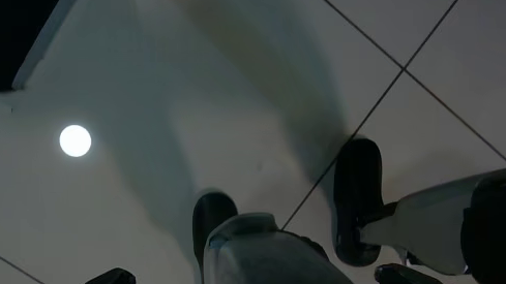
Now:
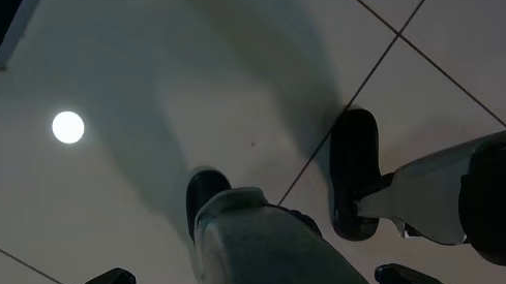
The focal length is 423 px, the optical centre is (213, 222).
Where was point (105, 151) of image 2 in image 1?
[115, 169]
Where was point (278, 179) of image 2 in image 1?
[283, 203]
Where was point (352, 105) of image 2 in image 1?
[357, 135]
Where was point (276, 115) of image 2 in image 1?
[283, 141]
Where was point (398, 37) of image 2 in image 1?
[403, 72]
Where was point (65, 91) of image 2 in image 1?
[80, 110]
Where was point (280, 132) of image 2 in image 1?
[287, 158]
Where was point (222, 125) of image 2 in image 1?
[231, 149]
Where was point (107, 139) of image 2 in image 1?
[118, 158]
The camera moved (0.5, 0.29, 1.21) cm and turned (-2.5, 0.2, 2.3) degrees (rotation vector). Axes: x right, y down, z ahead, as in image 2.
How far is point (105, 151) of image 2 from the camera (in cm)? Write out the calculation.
In image 1: (115, 169)
Lens distortion: small
Without the rotation = (115, 169) rotated by (2.5, -0.2, -2.3) degrees = (110, 154)
Shift in x = 110 - 105 = 5 px, too small to triangulate
Estimated depth ≈ 57.6 cm
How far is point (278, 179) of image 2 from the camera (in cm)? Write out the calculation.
In image 1: (283, 203)
Lens distortion: small
Without the rotation = (283, 203) rotated by (2.5, -0.2, -2.3) degrees = (281, 182)
Shift in x = 281 - 278 = 3 px, too small to triangulate
Estimated depth ≈ 61.1 cm
